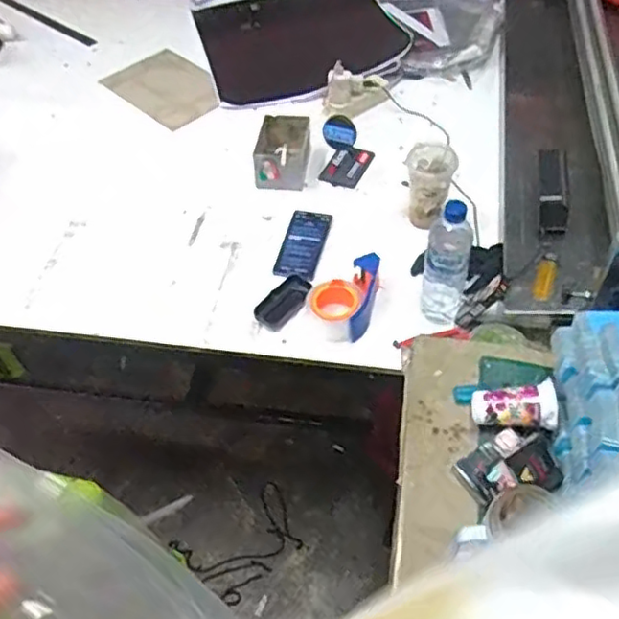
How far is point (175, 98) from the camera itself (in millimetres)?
1502

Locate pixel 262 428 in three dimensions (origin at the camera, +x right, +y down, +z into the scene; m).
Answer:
(-0.125, 0.314, 1.704)

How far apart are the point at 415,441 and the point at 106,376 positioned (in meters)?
1.15

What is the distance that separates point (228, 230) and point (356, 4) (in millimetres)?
956

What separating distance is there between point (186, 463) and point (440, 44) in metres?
1.24

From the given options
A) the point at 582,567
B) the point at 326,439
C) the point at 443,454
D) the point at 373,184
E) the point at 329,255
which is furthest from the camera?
the point at 326,439

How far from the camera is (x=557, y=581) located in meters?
0.28

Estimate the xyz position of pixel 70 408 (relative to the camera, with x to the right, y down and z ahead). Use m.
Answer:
(-0.642, 0.266, 1.737)

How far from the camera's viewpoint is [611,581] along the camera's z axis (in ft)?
0.89

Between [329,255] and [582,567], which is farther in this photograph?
[329,255]

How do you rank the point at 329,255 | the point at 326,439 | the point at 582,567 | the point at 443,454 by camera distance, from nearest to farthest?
the point at 582,567, the point at 443,454, the point at 329,255, the point at 326,439

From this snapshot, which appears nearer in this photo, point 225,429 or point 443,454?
point 443,454

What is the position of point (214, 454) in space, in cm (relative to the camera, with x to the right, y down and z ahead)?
(-25.1, 38.2, 170.3)

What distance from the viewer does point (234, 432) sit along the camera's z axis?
1.71 meters

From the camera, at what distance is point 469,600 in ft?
0.98

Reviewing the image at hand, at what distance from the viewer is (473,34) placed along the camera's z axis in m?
1.58

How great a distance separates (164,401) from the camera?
1754 millimetres

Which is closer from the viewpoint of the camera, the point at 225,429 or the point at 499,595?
the point at 499,595

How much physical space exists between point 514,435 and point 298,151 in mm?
737

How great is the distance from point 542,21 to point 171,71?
879 mm

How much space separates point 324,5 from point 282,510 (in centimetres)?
136.8

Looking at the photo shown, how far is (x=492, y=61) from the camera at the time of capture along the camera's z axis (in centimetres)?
153.5

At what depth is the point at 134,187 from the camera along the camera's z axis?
1329 mm
